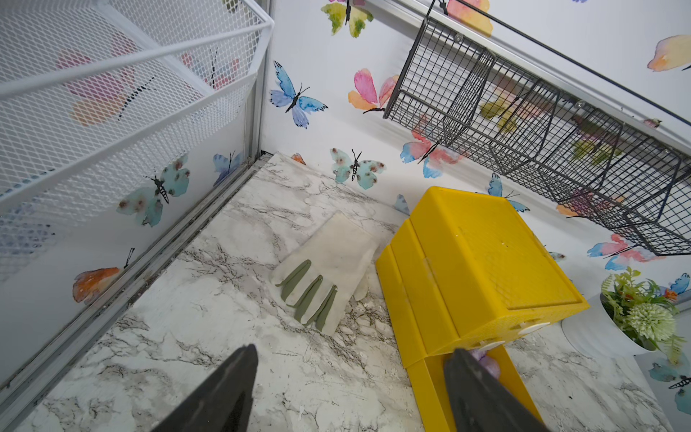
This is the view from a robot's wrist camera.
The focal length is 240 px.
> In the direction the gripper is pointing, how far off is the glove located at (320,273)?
Estimated 31.4 cm.
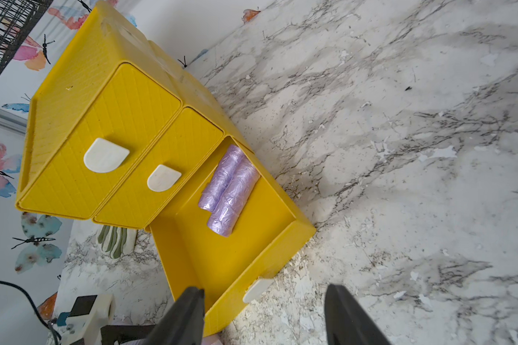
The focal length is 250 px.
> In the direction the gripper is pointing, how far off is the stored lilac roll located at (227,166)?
Estimated 26.2 cm.
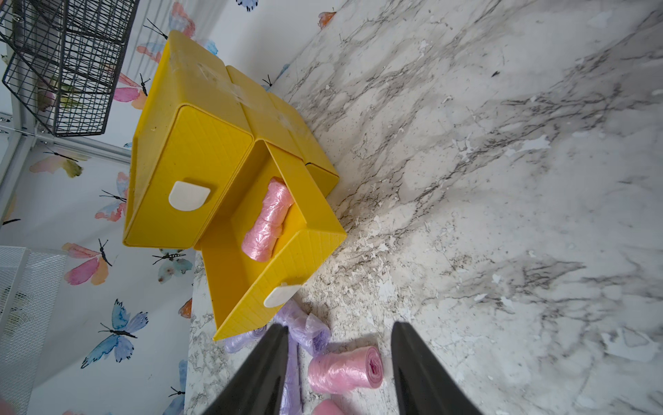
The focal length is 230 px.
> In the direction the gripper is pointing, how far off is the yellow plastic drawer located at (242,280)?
Estimated 18.4 cm.
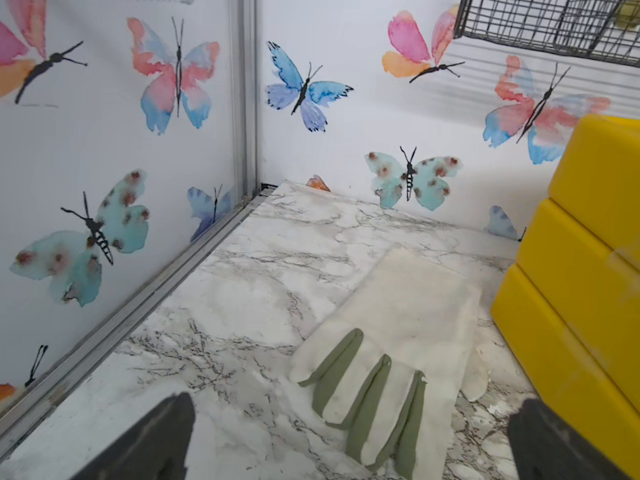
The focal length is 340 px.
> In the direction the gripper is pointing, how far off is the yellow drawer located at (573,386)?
Estimated 12.4 cm.
